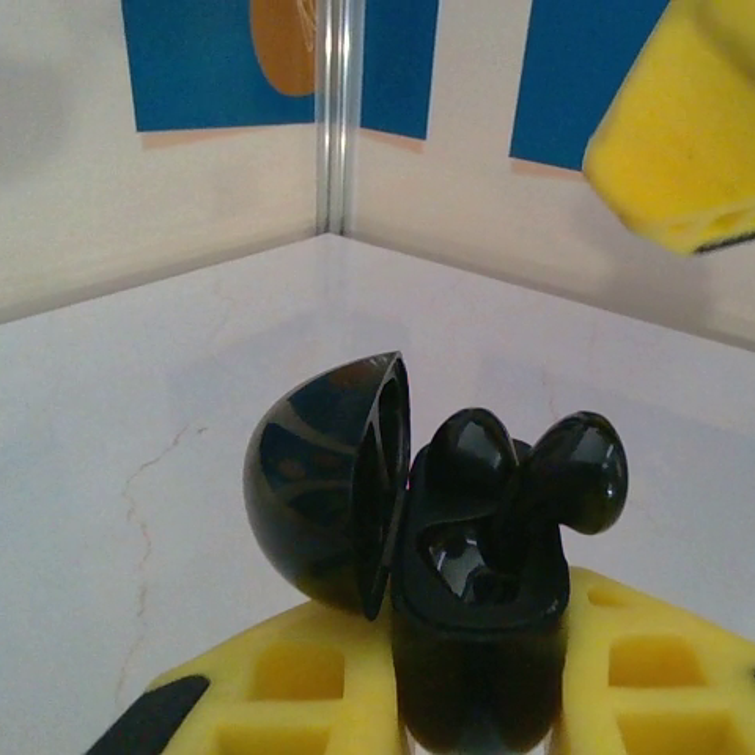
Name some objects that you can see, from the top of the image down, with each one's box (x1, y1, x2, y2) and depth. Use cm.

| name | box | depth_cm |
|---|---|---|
| blue poster | [121, 0, 313, 132] | 59.3 |
| blue poster | [360, 0, 439, 140] | 72.0 |
| black earbud | [426, 407, 517, 499] | 8.0 |
| black earbud | [489, 412, 628, 566] | 7.1 |

